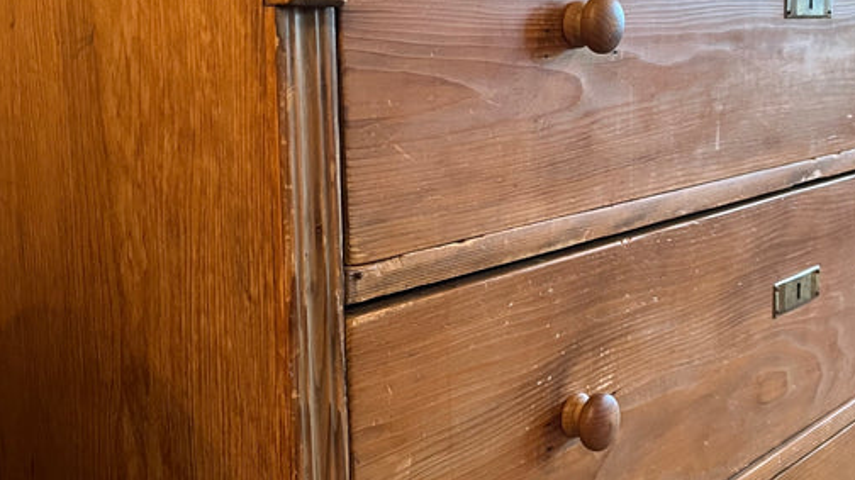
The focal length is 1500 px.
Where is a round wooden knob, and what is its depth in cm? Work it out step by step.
Position in the image: (594, 24)
Opposite edges: (564, 33), (625, 14)
Apparent span = √((625 − 564)² + (33 − 14)²) = 64 px
Real span ≈ 4.6 cm
Distance = focal length × real span / apparent span = 1500 × 4.6 / 64 = 107.8 cm
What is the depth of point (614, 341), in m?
1.175
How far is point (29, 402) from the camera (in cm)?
118.5
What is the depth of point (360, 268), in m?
0.990
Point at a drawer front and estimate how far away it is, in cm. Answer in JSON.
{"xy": [677, 58], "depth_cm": 120.1}
